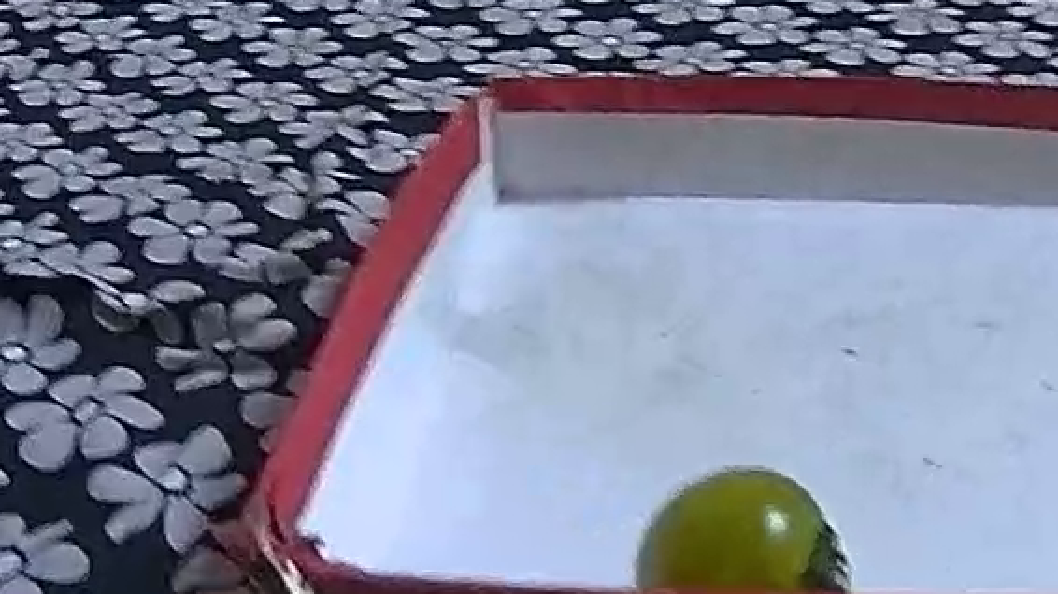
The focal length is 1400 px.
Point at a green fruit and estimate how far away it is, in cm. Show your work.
Pixel: (743, 529)
Edges: (647, 529), (830, 529)
Size in pixels = 830 - 647 = 183 px
Physical size ≈ 3.0 cm
Depth = focal length * physical size / size in pixels = 1400 * 3.0 / 183 = 23.0 cm
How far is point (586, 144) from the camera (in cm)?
37.2
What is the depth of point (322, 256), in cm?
36.3
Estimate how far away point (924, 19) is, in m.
0.51
